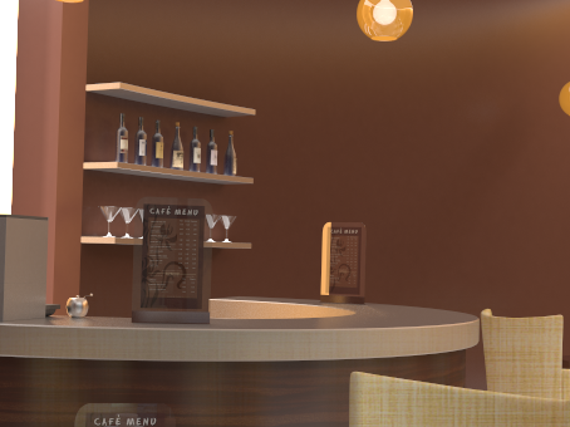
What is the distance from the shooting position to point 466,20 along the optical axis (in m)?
8.90

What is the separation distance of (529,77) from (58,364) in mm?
6597

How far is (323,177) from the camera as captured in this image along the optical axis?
26.4 feet

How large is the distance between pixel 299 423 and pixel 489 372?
391 cm

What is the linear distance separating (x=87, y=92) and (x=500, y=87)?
3.96 metres

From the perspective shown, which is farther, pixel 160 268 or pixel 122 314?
pixel 122 314

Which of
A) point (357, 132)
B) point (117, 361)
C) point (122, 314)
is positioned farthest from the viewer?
point (357, 132)

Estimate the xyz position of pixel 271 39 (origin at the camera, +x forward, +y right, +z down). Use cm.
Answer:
(771, -9, -120)

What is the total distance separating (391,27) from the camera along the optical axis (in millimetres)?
5816

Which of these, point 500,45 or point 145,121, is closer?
point 145,121

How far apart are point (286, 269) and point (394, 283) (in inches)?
42.2

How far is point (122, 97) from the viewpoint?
658 centimetres

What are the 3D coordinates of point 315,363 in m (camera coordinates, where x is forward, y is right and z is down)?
(3.64, 0.10, 0.49)

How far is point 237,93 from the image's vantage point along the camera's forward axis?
747 cm

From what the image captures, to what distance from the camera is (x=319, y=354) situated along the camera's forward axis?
358 cm

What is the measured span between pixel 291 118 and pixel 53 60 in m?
1.68

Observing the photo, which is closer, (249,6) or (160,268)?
(160,268)

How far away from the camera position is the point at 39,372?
11.2 feet

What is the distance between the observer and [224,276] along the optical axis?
7.36 m

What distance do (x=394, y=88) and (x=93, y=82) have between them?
2.85 m

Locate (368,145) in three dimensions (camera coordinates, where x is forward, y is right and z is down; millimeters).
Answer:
(8328, 623, -510)

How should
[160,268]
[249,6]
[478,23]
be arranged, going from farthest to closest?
[478,23]
[249,6]
[160,268]

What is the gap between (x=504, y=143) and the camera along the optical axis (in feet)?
29.8
